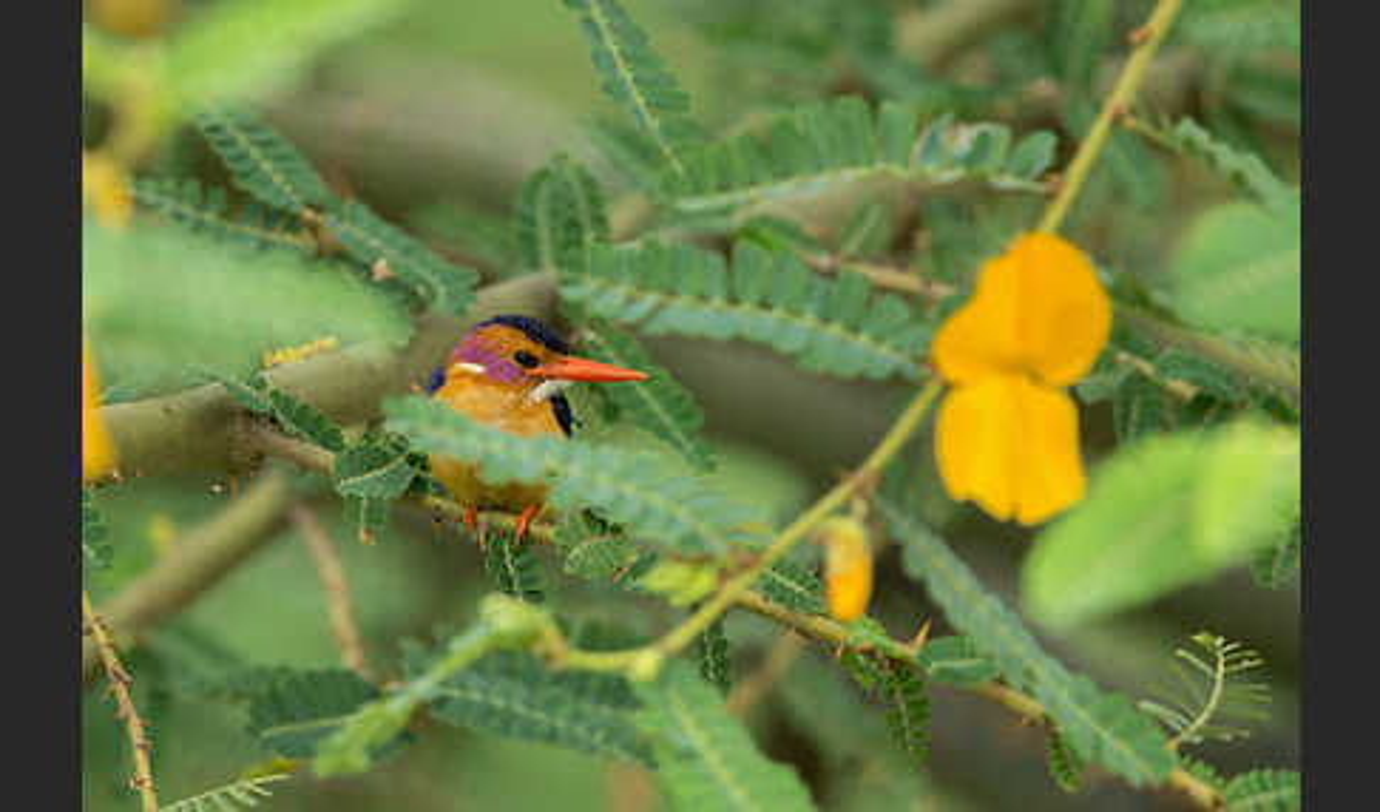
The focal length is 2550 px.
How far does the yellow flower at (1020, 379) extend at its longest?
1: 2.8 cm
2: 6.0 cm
2
